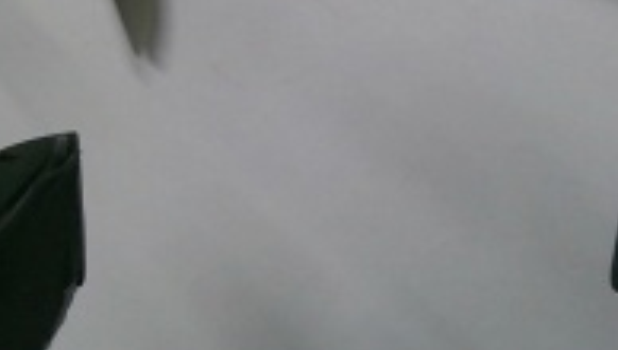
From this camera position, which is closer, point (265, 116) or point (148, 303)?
point (148, 303)

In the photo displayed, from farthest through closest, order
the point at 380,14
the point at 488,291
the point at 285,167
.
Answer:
the point at 380,14 > the point at 285,167 > the point at 488,291

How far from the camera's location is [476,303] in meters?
0.141

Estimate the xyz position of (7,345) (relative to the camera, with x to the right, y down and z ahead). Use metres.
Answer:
(-0.031, 0.017, 0.071)

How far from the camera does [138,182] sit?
0.175m

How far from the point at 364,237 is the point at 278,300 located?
23 mm

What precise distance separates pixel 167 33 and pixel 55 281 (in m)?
0.137

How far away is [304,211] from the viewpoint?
0.529 ft

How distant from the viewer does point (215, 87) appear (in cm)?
18.9

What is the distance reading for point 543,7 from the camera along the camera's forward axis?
183mm

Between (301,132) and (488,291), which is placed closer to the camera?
(488,291)

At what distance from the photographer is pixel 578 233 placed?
0.146m

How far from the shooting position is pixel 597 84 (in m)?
0.166

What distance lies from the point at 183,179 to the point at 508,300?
8.1cm

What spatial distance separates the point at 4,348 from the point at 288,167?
0.104 m

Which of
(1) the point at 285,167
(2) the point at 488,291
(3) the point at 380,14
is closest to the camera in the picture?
(2) the point at 488,291

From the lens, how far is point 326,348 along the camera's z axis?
0.142 m

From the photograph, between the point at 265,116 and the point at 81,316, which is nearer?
the point at 81,316

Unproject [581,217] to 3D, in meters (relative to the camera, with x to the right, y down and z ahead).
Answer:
(0.056, 0.009, 0.148)

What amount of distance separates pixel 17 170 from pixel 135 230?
88 mm

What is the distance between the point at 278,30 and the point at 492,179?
0.077m

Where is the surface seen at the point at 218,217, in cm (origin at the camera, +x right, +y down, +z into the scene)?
(-2.2, 1.0, 16.5)

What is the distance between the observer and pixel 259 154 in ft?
0.567
